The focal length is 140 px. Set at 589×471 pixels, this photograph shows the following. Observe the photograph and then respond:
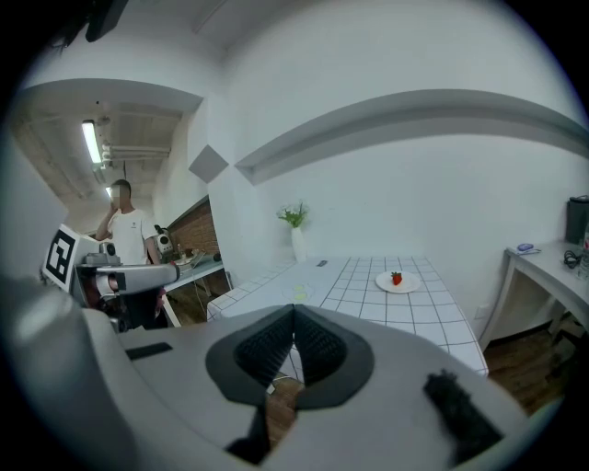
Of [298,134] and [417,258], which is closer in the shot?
[417,258]

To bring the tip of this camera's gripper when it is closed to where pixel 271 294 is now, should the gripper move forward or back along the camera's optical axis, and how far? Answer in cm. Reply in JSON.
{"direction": "forward", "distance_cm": 40.4}

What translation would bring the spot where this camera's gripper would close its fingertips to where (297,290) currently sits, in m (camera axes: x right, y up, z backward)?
(0.016, -0.162, -0.411)

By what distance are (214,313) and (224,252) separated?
0.73 meters

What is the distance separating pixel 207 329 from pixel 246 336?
23 millimetres

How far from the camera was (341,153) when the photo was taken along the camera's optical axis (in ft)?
2.10

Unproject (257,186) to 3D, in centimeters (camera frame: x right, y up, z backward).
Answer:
(-28.4, 36.4, -98.5)

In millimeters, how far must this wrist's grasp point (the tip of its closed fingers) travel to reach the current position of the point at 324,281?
471

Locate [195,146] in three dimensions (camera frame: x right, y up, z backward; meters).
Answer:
(-0.749, 0.664, -0.806)

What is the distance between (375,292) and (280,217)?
56.8 cm

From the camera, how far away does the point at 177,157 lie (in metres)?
1.60

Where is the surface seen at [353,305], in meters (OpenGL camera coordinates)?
(0.172, -0.209, -0.366)

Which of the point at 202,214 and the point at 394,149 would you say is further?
the point at 202,214

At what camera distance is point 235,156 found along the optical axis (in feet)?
2.73

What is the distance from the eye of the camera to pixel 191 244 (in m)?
2.02

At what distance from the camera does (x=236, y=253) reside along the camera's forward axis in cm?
98.1

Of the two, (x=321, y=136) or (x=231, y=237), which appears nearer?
(x=321, y=136)

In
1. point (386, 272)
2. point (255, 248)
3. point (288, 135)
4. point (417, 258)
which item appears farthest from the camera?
point (255, 248)

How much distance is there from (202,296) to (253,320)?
263.3 cm

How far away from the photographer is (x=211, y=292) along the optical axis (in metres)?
1.93

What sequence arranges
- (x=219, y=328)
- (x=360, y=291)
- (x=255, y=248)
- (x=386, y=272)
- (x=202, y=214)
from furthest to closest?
1. (x=202, y=214)
2. (x=255, y=248)
3. (x=386, y=272)
4. (x=360, y=291)
5. (x=219, y=328)

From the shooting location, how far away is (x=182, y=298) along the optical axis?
201.0cm

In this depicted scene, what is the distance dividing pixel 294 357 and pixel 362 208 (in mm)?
668

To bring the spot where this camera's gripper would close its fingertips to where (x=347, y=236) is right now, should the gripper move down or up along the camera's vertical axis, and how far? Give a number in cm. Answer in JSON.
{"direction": "up", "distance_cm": 4.2}

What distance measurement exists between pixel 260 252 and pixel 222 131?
3.073ft

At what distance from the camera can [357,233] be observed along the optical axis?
2.276 ft

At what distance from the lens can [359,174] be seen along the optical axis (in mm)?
622
